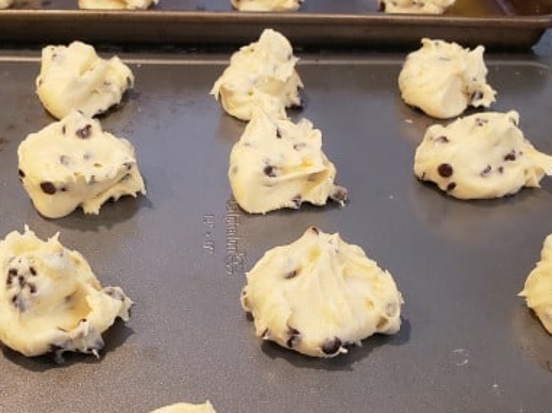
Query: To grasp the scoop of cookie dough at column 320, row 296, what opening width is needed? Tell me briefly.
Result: Approximately 4.5 cm.
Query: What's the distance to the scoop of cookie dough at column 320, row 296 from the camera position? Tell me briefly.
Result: Roughly 29.8 cm from the viewpoint.
